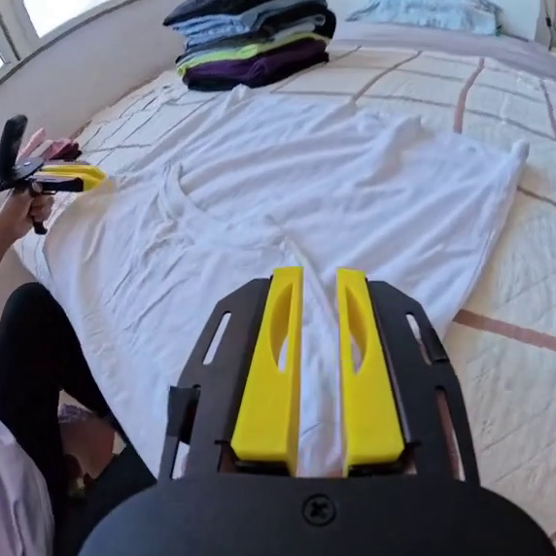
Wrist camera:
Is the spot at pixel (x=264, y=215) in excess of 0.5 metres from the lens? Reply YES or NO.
NO
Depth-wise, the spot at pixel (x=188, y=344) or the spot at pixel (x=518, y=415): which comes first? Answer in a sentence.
Between the spot at pixel (x=188, y=344) and the spot at pixel (x=518, y=415), the one that comes first in depth is the spot at pixel (x=518, y=415).
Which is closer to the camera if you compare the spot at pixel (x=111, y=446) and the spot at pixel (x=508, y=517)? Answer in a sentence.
Checking the spot at pixel (x=111, y=446) against the spot at pixel (x=508, y=517), the one with less depth is the spot at pixel (x=508, y=517).
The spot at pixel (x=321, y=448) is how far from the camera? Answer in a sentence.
The distance between the lens and the spot at pixel (x=321, y=448) is 0.147 metres.
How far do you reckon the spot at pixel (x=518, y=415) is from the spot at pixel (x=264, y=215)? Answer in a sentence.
The distance of the spot at pixel (x=518, y=415) from the spot at pixel (x=264, y=215) is about 0.273 metres.
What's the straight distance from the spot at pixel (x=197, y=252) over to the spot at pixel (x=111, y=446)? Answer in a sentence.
The actual distance between the spot at pixel (x=197, y=252) and the spot at pixel (x=111, y=446) is close to 0.597 metres.
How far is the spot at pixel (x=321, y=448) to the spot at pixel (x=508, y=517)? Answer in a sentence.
The estimated distance from the spot at pixel (x=508, y=517) to the spot at pixel (x=321, y=448) is 0.134 metres.
